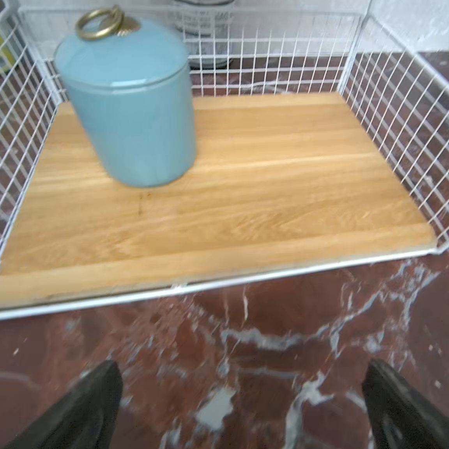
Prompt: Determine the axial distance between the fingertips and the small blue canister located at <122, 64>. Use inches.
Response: 3.7 inches forward.

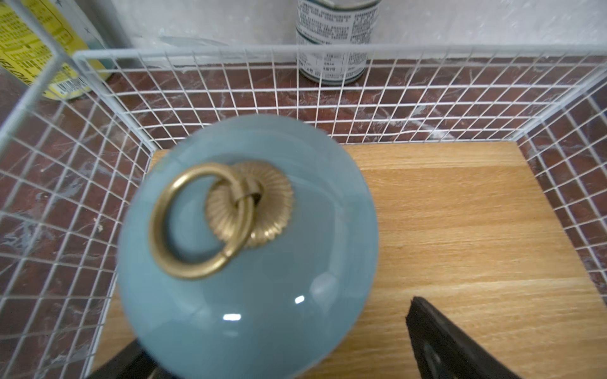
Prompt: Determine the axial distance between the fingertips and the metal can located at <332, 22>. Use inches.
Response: 5.5 inches forward.

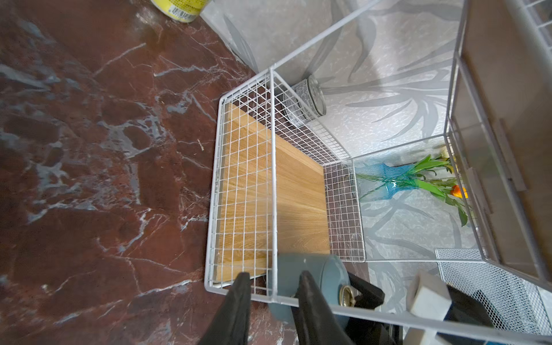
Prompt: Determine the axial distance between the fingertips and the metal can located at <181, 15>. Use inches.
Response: 7.5 inches forward.

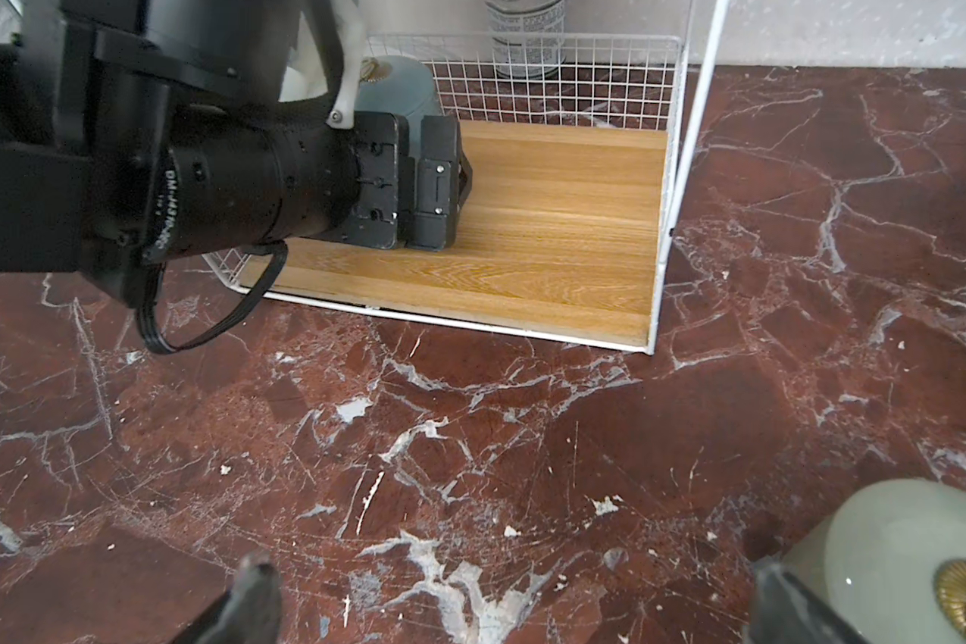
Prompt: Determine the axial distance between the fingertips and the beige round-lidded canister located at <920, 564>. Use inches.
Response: 1.8 inches forward.

